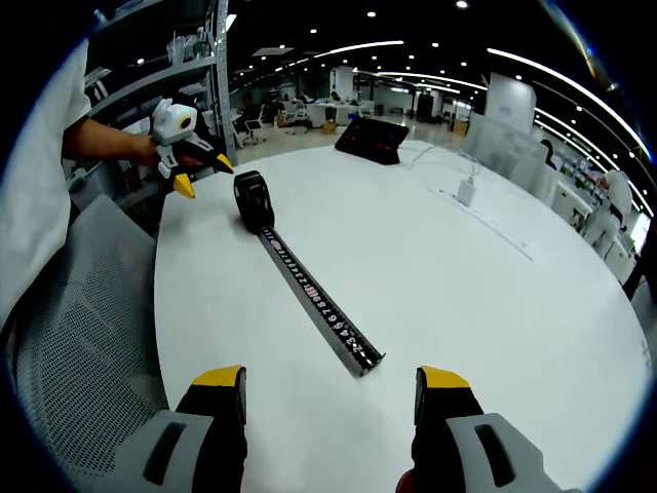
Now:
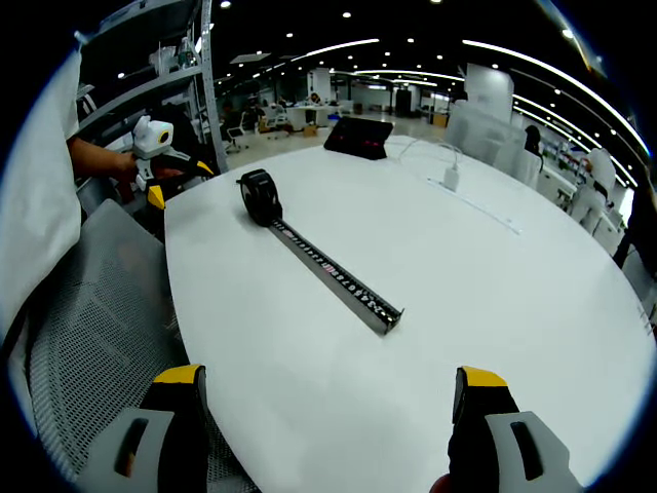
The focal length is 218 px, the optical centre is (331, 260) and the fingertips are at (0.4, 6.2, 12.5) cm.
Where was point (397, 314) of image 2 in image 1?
[378, 357]
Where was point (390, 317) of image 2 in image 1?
[369, 360]
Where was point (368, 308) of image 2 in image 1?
[345, 346]
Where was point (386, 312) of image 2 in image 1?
[366, 353]
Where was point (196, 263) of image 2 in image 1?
[180, 268]
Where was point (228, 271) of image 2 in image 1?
[209, 281]
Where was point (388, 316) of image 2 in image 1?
[367, 358]
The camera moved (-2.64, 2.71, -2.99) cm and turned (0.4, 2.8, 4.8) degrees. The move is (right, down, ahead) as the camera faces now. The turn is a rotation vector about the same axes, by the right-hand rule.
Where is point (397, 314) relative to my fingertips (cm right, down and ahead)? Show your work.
Match in image 1: (378, 357)
Lens distortion: too large to triangulate
Depth: about 20.2 cm
Right of the camera: about 6.5 cm
Down from the camera: about 5.3 cm
Offset = (right, down, depth) - fingertips = (6.5, 5.3, 20.2) - (0.4, 6.2, 12.5) = (6.1, -0.9, 7.7) cm
Between the fingers? no
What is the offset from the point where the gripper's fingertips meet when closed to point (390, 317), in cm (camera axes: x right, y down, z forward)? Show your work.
Match in image 1: (369, 360)
Lens distortion: too large to triangulate
Depth: about 19.9 cm
Right of the camera: about 5.6 cm
Down from the camera: about 5.5 cm
Offset = (right, down, depth) - fingertips = (5.6, 5.5, 19.9) - (0.4, 6.2, 12.5) = (5.2, -0.7, 7.4) cm
Between the fingers? no
